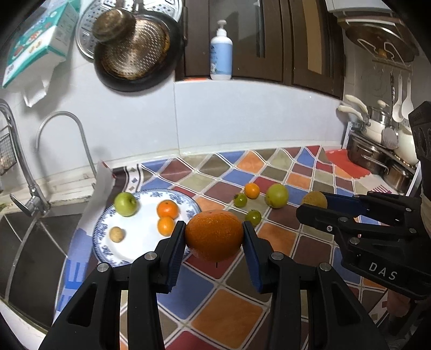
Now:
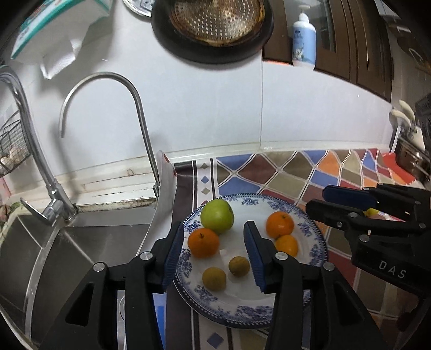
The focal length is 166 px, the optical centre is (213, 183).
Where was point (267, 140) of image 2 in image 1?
[185, 146]
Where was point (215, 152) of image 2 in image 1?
[144, 159]
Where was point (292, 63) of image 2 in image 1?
[210, 76]
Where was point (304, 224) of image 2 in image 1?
[191, 211]
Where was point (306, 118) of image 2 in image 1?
[221, 123]
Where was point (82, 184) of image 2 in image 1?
[54, 185]
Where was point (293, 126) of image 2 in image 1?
[209, 132]
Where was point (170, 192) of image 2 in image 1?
[106, 189]
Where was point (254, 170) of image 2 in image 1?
[173, 171]
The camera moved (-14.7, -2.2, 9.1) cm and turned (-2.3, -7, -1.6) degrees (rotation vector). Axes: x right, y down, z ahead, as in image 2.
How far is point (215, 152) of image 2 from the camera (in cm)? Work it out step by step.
Match in image 1: (144, 159)
Lens distortion: too large to triangulate
Depth by eye ≈ 35.4 cm
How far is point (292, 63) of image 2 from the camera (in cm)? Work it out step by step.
Match in image 1: (210, 76)
Lens distortion: too large to triangulate
Depth by eye ≈ 29.8 cm
